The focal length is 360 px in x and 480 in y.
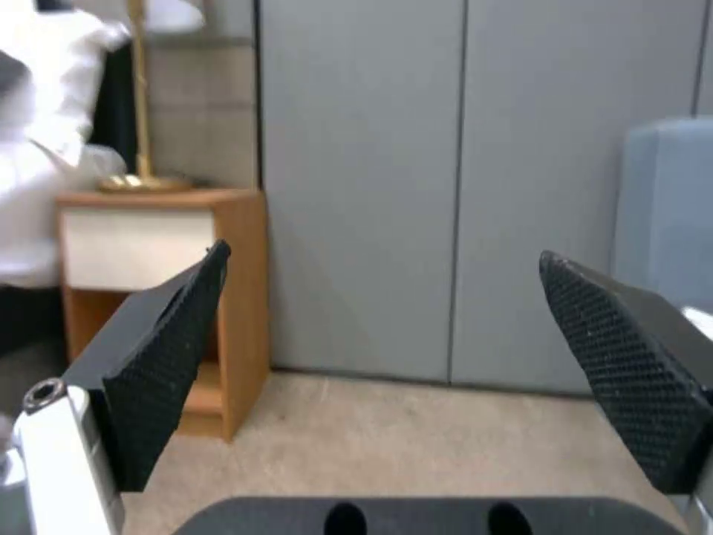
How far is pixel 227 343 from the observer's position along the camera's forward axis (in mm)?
821

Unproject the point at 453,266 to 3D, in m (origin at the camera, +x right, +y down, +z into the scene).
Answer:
(0.268, -0.003, 1.005)

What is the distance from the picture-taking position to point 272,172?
1.036m

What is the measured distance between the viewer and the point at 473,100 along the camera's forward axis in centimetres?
93.0

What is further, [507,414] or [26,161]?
[507,414]

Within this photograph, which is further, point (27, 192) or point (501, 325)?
point (501, 325)

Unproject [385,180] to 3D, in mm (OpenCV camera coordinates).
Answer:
(77, -181, 995)

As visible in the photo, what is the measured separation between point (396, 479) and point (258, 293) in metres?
0.524

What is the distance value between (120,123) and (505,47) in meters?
1.083

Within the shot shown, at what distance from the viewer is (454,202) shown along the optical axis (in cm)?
97.7

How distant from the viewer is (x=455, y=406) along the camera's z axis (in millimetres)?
972

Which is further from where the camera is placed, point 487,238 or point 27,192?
point 487,238

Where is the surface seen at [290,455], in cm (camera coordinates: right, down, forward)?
(-14.6, 31.1, 79.6)

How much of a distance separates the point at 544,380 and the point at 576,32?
68.6 centimetres

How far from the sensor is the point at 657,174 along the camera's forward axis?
2.463ft

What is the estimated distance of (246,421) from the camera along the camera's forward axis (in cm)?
90.8

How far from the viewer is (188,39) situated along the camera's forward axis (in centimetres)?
100.3

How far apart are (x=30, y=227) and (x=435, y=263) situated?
0.948 m

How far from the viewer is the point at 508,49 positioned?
0.899 meters

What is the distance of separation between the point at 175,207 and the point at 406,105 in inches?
23.49

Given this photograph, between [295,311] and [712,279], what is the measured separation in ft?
3.243
